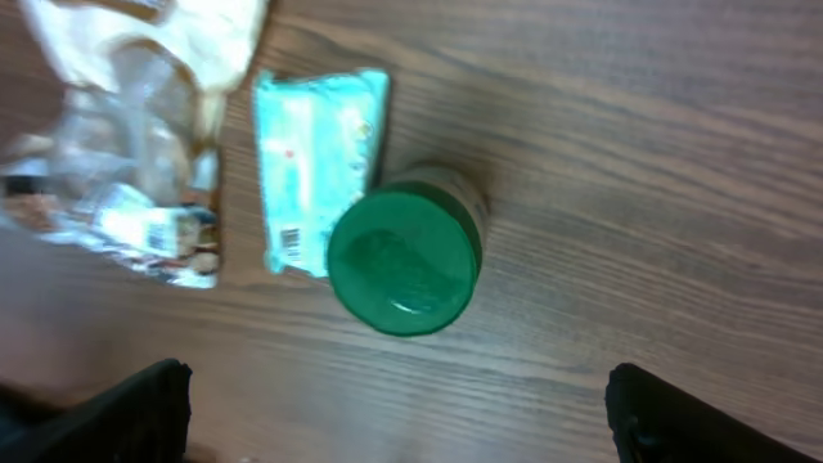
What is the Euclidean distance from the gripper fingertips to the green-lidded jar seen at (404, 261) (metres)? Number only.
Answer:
0.079
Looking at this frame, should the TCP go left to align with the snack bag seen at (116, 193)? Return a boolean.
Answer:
true
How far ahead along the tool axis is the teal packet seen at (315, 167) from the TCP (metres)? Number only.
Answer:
0.154
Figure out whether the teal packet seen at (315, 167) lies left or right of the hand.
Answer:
left
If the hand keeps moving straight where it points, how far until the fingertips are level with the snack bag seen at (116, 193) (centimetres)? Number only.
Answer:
17.3
